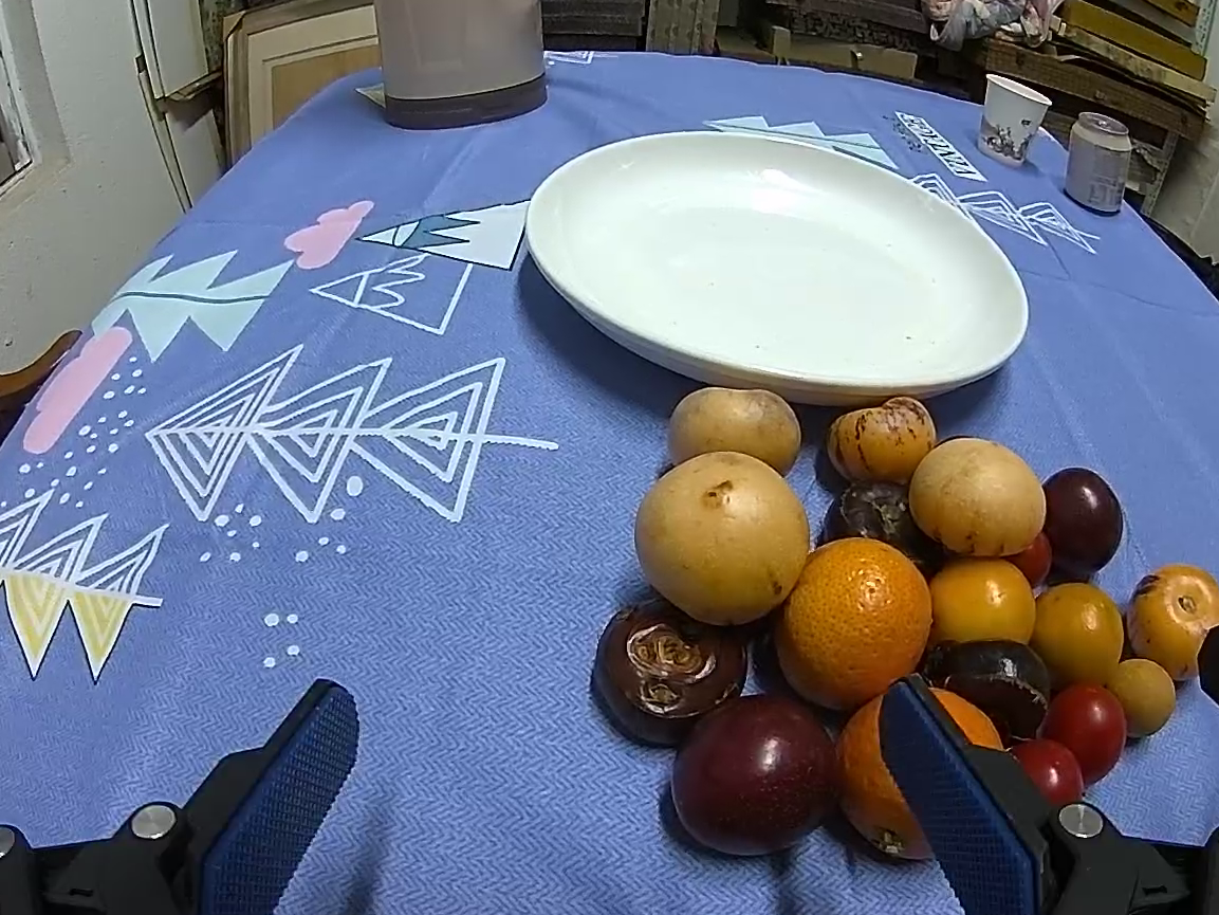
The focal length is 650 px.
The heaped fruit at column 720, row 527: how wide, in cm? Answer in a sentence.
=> The width of the heaped fruit at column 720, row 527 is 4.4 cm.
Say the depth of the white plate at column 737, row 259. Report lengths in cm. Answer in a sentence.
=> The estimated depth of the white plate at column 737, row 259 from the camera is 32.7 cm.
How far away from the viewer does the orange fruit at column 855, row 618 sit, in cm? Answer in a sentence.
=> In camera coordinates, the orange fruit at column 855, row 618 has a depth of 15.6 cm.
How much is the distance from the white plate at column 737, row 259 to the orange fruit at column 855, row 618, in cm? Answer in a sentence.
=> The direct distance between the white plate at column 737, row 259 and the orange fruit at column 855, row 618 works out to 23.4 cm.
